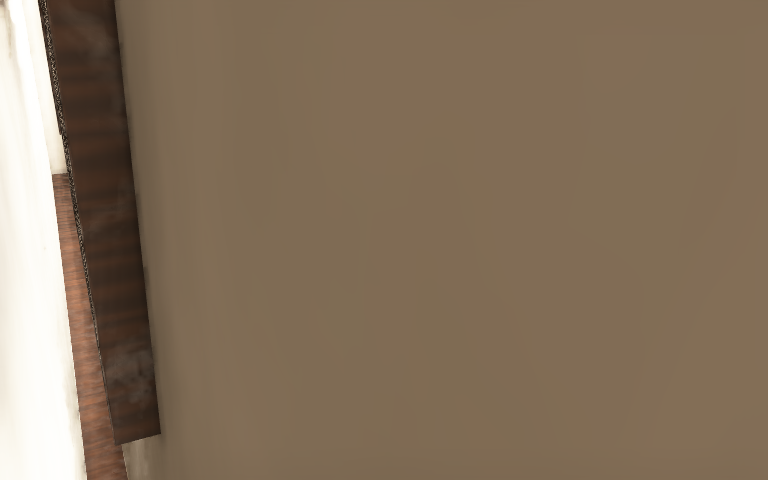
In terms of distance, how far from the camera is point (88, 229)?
1.879ft

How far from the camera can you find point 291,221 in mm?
180

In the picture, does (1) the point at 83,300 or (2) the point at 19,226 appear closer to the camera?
(2) the point at 19,226

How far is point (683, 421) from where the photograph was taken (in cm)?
6.8

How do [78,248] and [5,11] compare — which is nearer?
[5,11]

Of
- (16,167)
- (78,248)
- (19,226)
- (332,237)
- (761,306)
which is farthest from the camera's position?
(78,248)

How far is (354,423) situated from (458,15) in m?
0.11

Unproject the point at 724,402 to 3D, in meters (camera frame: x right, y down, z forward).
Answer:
(0.035, 0.017, 0.064)

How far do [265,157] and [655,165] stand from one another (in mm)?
145

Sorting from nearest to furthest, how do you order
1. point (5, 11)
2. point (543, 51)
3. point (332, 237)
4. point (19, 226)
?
point (543, 51) < point (332, 237) < point (19, 226) < point (5, 11)

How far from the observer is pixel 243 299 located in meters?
0.25

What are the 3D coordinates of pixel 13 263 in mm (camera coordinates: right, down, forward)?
(-604, 38, 998)

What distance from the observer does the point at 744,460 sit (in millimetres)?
63

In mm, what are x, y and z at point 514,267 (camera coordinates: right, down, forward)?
(19, 4, 91)

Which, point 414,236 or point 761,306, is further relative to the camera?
point 414,236

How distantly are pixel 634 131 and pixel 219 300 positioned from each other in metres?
0.25

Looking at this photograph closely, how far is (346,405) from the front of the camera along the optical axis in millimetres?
162

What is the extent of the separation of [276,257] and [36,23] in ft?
18.06

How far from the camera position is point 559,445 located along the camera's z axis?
0.09 metres

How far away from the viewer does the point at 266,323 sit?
8.73 inches

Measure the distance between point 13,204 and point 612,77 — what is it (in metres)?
1.32

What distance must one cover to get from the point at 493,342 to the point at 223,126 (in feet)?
0.56

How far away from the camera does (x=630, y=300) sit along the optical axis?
0.07m
